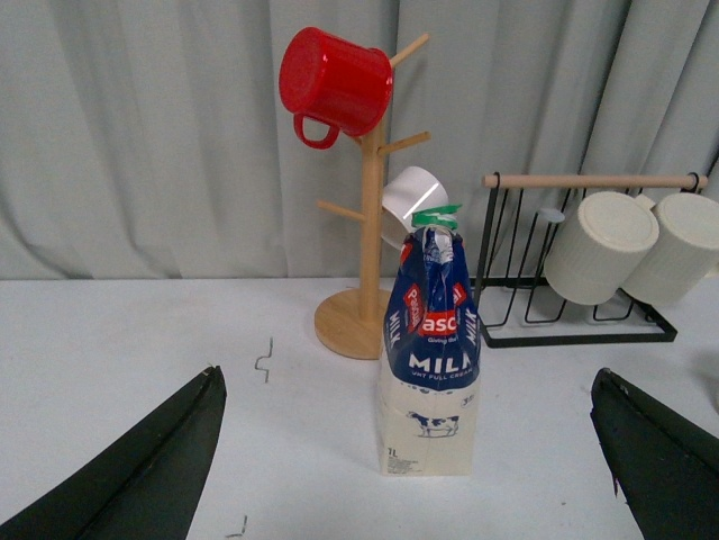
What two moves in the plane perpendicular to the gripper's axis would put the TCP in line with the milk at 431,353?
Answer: right by 0.036 meters and down by 0.111 meters
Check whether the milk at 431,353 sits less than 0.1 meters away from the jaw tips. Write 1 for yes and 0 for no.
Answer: 0
